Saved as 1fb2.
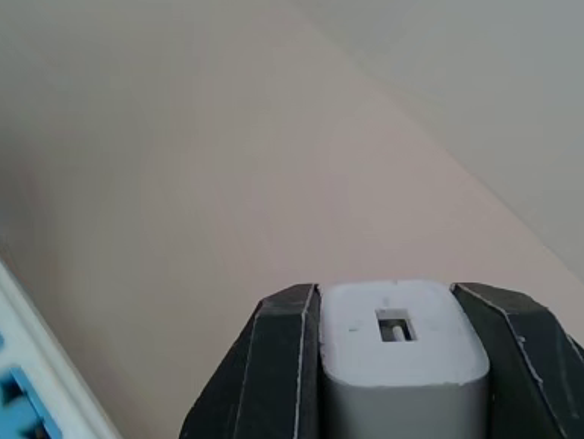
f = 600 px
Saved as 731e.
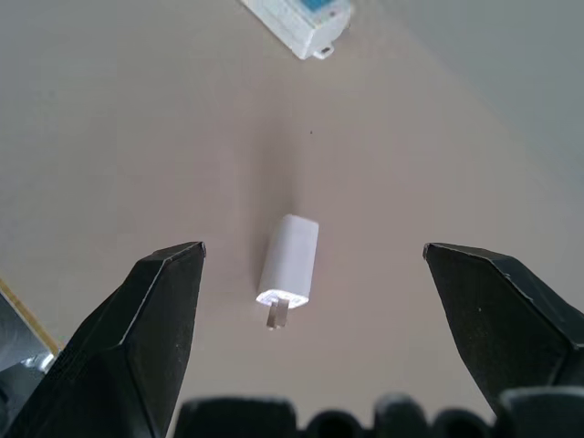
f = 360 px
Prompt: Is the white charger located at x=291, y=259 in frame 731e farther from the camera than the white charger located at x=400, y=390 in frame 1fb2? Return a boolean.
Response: True

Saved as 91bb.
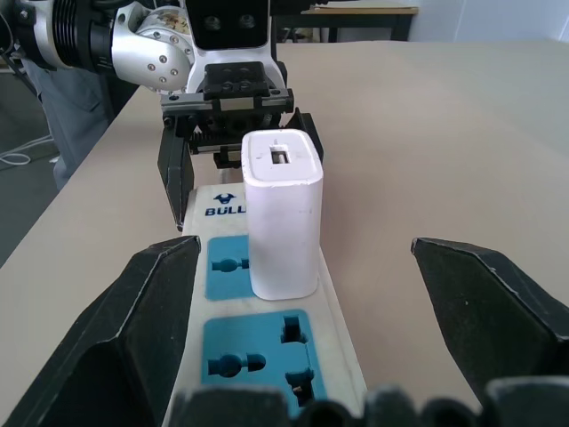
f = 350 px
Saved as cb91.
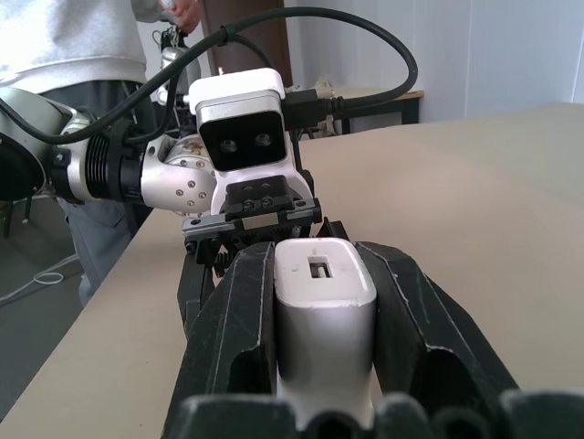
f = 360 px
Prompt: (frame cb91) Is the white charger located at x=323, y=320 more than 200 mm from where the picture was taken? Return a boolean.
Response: False

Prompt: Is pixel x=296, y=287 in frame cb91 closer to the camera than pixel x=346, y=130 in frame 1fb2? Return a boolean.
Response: True

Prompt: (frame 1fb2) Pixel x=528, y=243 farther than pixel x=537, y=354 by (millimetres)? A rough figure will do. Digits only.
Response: 251

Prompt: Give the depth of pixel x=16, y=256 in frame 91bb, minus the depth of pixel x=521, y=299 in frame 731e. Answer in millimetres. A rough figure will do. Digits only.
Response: 126

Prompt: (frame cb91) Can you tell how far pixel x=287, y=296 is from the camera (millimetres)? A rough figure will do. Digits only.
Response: 75

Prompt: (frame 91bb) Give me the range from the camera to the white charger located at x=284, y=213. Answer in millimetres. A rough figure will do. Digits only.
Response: 106

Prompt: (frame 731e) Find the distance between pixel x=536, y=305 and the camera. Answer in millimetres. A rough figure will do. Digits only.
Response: 64

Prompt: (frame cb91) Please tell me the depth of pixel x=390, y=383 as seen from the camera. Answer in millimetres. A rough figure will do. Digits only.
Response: 70

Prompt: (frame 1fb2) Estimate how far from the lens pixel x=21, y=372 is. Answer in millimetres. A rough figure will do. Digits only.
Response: 223

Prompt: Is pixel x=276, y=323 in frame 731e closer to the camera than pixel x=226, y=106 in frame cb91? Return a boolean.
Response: False

